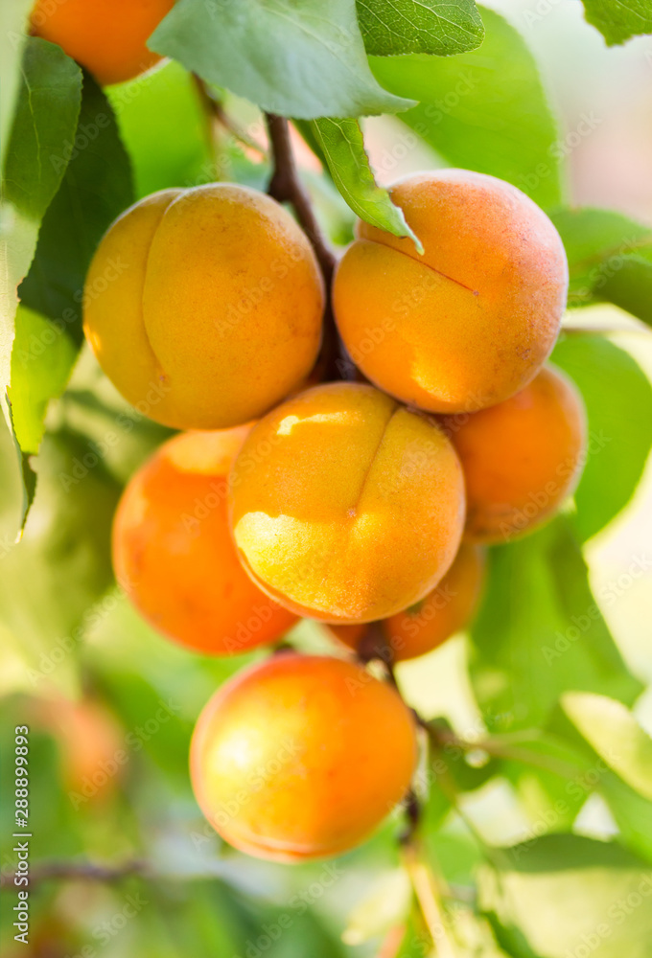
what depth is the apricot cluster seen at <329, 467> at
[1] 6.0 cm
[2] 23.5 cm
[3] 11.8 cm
2
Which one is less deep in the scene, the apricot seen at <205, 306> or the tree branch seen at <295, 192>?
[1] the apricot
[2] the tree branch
1
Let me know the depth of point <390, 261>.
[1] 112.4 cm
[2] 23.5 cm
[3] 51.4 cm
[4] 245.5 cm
2
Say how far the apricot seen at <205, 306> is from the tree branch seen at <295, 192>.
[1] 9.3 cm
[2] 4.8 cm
2
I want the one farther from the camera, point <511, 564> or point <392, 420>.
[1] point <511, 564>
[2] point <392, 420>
1
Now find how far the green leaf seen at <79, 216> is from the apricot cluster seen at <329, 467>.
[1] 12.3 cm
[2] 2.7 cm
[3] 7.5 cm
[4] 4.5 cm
3
